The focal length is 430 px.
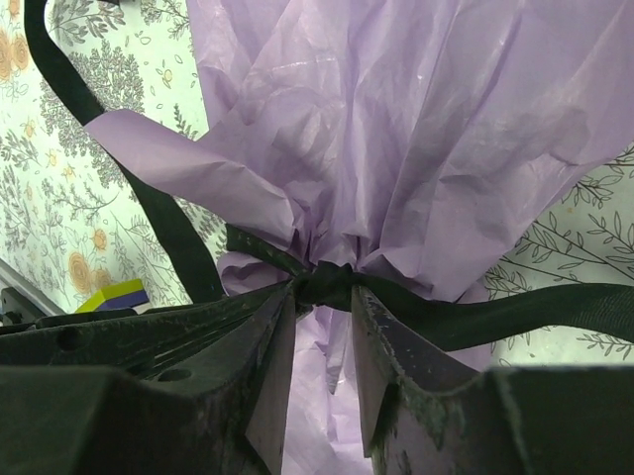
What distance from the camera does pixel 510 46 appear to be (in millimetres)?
122

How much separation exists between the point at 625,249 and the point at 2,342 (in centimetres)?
20.3

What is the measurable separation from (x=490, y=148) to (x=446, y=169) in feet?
0.047

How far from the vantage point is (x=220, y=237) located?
0.274 metres

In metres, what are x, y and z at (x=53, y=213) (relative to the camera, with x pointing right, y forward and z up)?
(-0.245, 0.401, 0.023)

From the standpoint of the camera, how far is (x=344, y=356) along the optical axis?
0.614ft

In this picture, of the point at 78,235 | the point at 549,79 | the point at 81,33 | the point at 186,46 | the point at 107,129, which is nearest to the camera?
the point at 549,79

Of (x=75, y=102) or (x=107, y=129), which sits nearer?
(x=107, y=129)

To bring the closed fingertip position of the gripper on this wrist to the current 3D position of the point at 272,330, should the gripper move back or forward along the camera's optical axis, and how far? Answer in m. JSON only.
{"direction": "back", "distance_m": 0.047}

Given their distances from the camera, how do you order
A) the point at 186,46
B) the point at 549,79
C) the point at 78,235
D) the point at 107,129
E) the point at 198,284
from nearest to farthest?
the point at 549,79 < the point at 107,129 < the point at 186,46 < the point at 198,284 < the point at 78,235

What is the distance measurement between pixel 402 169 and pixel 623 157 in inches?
3.06

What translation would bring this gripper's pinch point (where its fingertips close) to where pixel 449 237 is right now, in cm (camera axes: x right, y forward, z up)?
(4.0, -1.3, 2.0)

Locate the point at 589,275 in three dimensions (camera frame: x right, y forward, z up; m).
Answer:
(0.103, 0.158, -0.014)

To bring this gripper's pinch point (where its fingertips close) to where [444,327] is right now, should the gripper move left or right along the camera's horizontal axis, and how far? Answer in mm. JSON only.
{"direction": "right", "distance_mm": 42}

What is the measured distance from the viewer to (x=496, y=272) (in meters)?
0.178

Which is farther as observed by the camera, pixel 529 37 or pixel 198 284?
pixel 198 284

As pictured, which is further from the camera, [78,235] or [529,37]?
[78,235]

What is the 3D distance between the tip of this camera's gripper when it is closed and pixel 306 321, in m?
0.058

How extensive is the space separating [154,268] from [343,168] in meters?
0.209

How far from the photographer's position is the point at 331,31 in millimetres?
168

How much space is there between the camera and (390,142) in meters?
0.154

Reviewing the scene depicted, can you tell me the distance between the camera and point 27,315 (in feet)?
1.502

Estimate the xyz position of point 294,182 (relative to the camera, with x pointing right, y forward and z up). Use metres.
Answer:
(-0.009, 0.181, 0.023)

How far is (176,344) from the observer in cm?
14.4

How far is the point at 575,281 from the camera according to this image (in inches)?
6.35

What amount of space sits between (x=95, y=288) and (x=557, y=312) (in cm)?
36.5

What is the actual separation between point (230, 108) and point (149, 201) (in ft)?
0.478
